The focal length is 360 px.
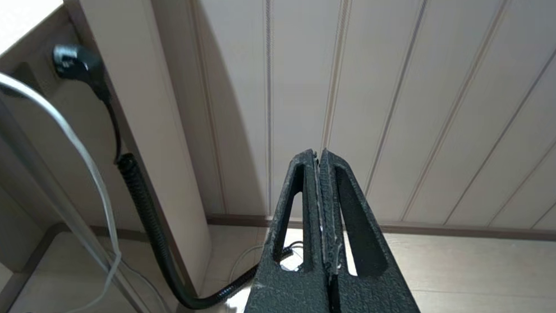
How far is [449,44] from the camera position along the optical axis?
22.86 inches

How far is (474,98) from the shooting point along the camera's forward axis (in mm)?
644

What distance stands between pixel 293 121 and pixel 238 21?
0.750ft

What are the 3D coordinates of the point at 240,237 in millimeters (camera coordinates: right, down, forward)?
(-106, 226, 1009)

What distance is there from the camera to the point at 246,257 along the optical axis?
3.182 feet

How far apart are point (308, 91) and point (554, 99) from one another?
0.430 meters

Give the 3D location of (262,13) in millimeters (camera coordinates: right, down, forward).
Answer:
(-25, -226, 588)

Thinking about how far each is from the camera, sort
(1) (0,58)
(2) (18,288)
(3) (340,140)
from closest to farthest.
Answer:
(1) (0,58), (3) (340,140), (2) (18,288)

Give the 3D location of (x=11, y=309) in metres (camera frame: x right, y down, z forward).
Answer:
(-0.651, 0.374, 0.871)

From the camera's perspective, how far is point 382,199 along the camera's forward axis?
0.895 m

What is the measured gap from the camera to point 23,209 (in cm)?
93.8

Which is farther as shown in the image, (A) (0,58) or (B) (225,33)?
(B) (225,33)

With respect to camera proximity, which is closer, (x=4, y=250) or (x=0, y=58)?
(x=0, y=58)

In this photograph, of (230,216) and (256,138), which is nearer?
(256,138)

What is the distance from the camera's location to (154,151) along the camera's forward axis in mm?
554

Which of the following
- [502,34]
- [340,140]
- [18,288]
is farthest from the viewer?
[18,288]

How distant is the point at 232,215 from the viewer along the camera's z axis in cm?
102.7

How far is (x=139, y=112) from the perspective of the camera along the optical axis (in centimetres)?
49.6

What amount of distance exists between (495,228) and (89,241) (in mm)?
928

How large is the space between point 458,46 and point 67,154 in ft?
2.655

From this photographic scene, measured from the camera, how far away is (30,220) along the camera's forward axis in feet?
3.165

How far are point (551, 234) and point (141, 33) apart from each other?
1.055 metres

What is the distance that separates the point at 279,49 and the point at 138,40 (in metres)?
0.235
